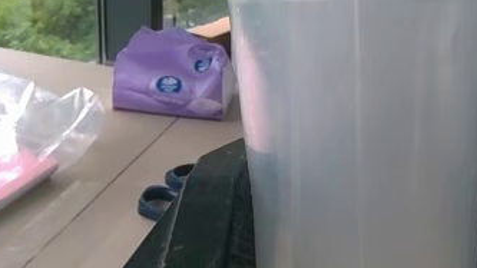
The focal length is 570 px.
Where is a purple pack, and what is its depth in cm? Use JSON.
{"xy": [168, 73], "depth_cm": 56.4}
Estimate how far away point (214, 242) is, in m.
0.068
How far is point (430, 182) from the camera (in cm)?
7.2
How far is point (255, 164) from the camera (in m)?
0.079
